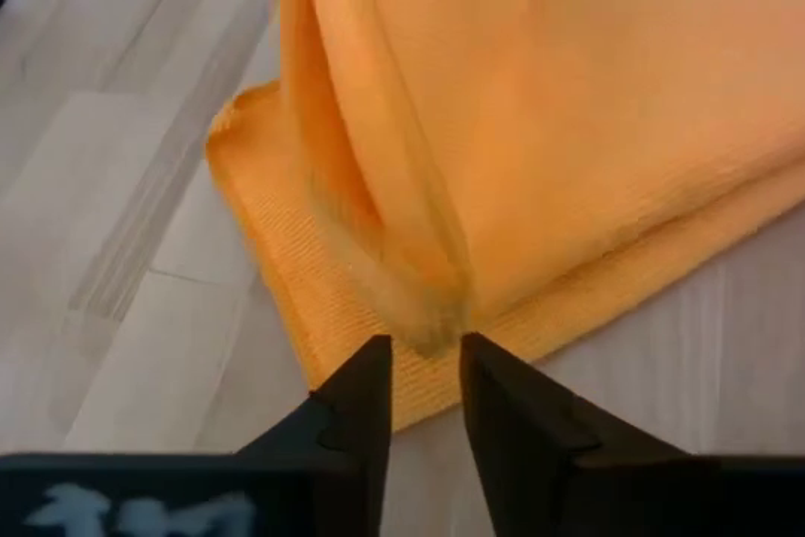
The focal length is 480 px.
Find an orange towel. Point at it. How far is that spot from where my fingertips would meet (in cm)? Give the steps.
Where the fingertips would meet: pixel (426, 352), depth: about 10.9 cm
Orange towel: pixel (500, 157), depth: about 14.4 cm
Forward = object depth - fingertip depth = 14.4 - 10.9 = 3.5 cm
Right of the fingertips: about 2.5 cm
Down from the fingertips: about -5.2 cm
Total distance = sqrt(forward^2 + right^2 + down^2) = sqrt(3.5^2 + 2.5^2 + (-5.2)^2) = 6.7 cm
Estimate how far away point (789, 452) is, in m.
0.117
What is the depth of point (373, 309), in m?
0.141
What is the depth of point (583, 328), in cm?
13.2
